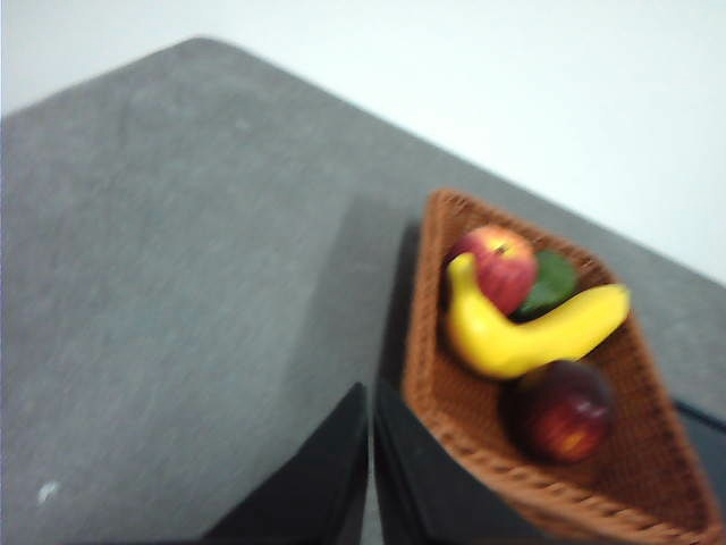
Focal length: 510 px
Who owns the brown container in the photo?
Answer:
Can't tell from the photo.
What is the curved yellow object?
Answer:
A banana
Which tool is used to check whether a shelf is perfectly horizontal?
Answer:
A spirit level is used to check whether a shelf is horizontal.
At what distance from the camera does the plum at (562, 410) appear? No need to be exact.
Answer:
31 cm
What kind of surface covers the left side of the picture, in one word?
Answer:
Tabletop
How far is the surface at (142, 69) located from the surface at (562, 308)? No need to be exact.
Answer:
47 cm
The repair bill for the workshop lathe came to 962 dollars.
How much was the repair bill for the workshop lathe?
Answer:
The repair bill was 962 dollars.
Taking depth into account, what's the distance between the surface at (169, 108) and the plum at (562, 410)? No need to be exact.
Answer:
43 cm
